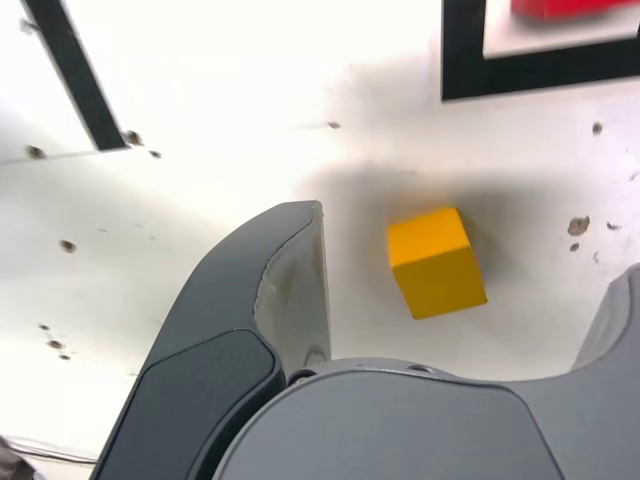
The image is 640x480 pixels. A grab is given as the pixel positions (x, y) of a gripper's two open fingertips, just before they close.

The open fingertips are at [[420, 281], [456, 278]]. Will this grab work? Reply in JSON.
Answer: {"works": false, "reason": "too_narrow"}

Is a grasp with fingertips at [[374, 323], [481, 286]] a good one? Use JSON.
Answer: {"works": false, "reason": "slips"}

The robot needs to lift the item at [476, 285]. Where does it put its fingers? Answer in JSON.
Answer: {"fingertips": [[380, 267], [490, 235]]}

